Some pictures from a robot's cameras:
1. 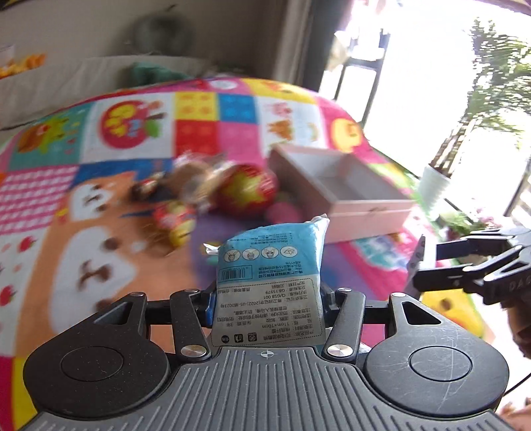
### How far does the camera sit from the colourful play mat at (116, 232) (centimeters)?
About 26.1cm.

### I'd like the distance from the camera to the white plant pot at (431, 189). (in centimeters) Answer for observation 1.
About 160.2cm.

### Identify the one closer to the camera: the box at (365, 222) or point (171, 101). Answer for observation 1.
The box at (365, 222).

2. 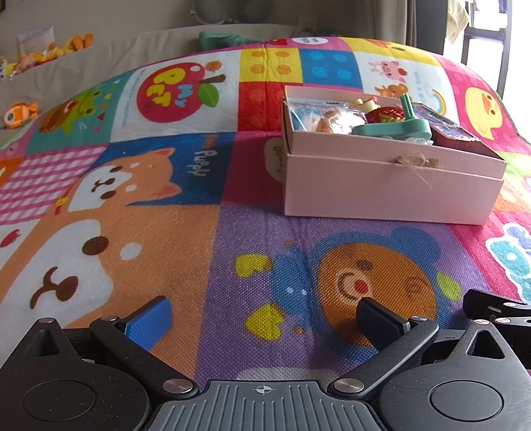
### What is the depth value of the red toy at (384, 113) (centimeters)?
About 25.7cm.

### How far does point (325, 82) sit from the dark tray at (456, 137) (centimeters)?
About 25.8cm.

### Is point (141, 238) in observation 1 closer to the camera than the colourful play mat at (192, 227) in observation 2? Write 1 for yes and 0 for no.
0

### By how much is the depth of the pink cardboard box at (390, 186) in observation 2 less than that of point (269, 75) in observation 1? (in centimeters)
71.1cm.

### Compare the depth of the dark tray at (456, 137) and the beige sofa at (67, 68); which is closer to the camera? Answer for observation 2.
The dark tray.

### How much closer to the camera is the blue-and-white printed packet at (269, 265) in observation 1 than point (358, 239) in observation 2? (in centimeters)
9.5cm.

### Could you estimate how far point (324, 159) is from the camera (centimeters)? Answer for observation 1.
About 49.0cm.

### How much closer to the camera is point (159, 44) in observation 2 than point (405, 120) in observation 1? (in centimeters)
127.4cm.

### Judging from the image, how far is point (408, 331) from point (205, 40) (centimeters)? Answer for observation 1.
About 145.6cm.

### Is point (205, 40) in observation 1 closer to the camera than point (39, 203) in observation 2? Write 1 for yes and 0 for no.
0

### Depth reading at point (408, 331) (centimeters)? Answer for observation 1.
About 6.4cm.

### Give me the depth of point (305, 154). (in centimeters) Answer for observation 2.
About 19.6cm.

